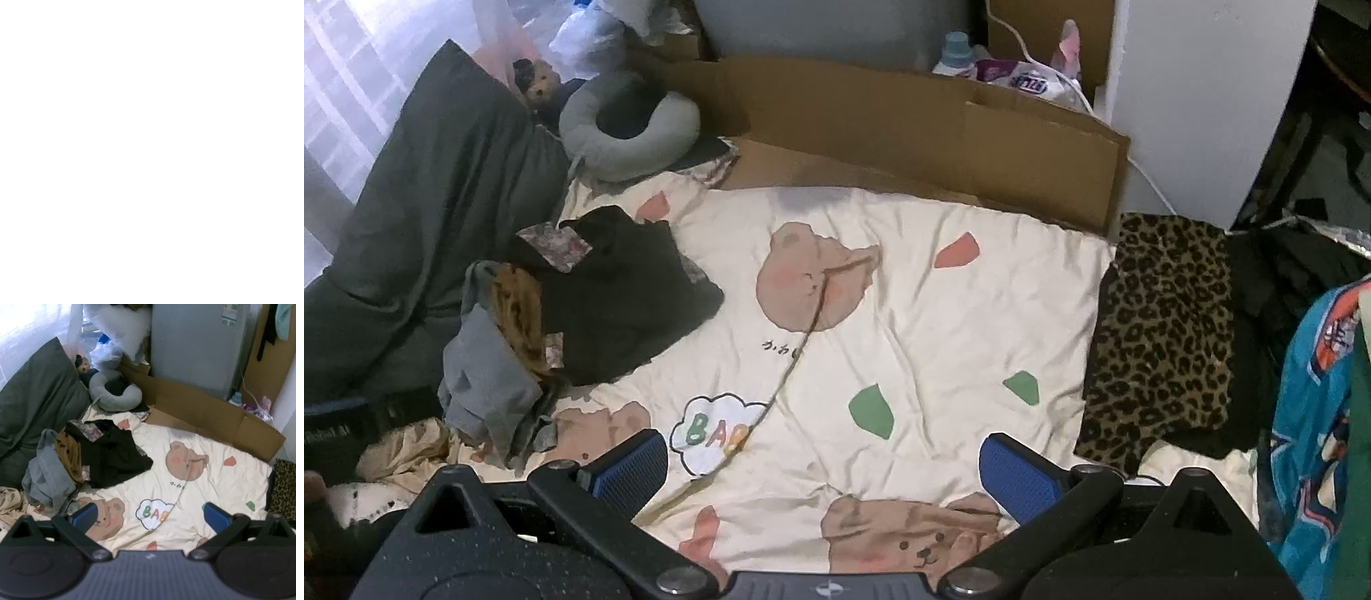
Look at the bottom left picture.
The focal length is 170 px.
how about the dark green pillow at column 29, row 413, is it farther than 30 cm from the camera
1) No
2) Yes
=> 2
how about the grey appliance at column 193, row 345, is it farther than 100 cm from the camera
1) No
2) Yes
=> 1
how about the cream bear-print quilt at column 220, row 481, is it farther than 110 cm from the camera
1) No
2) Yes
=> 1
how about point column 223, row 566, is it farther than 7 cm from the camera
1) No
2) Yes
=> 1
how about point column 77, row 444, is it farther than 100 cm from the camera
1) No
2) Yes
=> 1
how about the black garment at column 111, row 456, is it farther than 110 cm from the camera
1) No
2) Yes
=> 1
